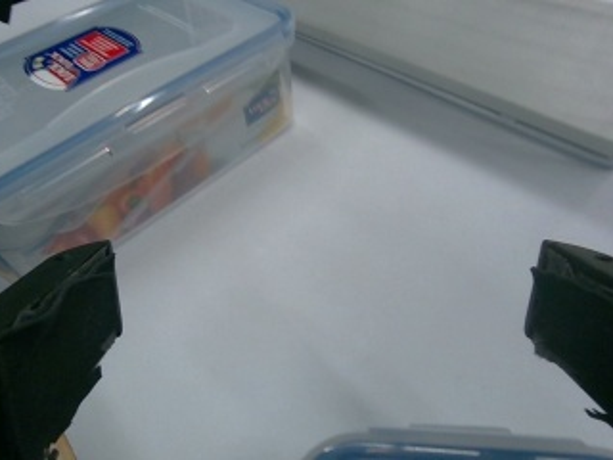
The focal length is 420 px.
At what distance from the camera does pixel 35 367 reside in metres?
0.057

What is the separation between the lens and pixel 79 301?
0.068m

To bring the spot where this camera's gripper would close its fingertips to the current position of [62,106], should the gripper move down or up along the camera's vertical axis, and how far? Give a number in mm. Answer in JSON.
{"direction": "up", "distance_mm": 62}

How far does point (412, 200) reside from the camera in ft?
0.734

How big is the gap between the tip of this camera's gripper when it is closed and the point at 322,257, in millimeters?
92

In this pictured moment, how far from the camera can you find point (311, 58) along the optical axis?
1.036 feet

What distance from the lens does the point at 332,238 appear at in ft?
0.692

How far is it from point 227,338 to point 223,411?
0.030 metres

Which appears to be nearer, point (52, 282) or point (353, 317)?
point (52, 282)

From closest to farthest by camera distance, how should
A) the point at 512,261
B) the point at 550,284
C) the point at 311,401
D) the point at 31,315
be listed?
1. the point at 31,315
2. the point at 550,284
3. the point at 311,401
4. the point at 512,261

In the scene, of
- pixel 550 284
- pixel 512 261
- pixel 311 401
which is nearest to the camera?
pixel 550 284

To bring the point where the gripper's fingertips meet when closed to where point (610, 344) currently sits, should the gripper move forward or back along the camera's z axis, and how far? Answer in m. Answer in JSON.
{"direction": "back", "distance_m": 0.041}

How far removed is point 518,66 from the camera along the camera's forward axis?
0.268 m

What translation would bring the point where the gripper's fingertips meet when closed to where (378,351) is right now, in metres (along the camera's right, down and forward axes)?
(0.027, 0.044, 0.062)

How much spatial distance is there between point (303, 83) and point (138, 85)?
0.454ft

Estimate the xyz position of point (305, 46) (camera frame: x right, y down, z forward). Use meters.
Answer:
(-0.001, -0.144, 0.327)

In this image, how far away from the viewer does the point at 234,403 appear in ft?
0.538

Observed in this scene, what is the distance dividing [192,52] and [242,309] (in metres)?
0.127

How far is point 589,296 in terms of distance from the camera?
0.245ft

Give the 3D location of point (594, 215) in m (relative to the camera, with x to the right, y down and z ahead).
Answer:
(0.141, -0.007, 0.210)

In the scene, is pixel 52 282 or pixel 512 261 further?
pixel 512 261

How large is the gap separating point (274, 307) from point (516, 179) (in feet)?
0.480

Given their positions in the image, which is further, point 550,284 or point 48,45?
point 48,45

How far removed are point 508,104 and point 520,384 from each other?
0.520 ft

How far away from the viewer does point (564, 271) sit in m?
0.081

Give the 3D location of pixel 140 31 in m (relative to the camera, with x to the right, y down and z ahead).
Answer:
(-0.088, -0.105, 0.215)

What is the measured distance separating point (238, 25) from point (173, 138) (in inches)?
2.75
